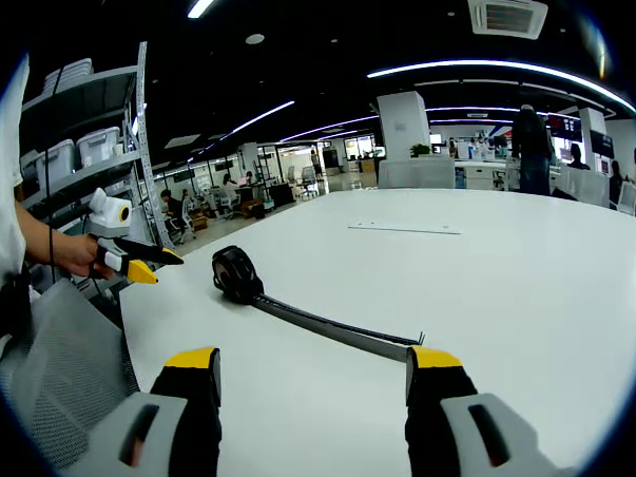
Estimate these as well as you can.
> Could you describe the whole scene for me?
A white table fills the middle of the view, with a black coiled item that has a long dark strip extending from it and a thin pale strip farther back. On the left, a person's hand holds a black and yellow tool near metal shelves stacked with bins. Behind the table is a large office with a dark ceiling, bright linear lights and several people.
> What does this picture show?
It shows a gripper's view of a white table in an open office, with a black coiled item and its extended strip lying on the tabletop.
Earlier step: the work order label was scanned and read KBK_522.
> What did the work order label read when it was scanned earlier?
KBK_522
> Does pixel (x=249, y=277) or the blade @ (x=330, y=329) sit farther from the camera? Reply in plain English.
Between pixel (x=249, y=277) and the blade @ (x=330, y=329), the object deeper in the scene is pixel (x=249, y=277).
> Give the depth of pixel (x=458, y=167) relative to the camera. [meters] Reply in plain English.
Pixel (x=458, y=167) is at a depth of 2.66 meters.
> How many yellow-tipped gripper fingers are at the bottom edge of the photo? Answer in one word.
Two
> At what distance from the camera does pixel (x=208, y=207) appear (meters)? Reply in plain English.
Pixel (x=208, y=207) is at a depth of 5.11 meters.
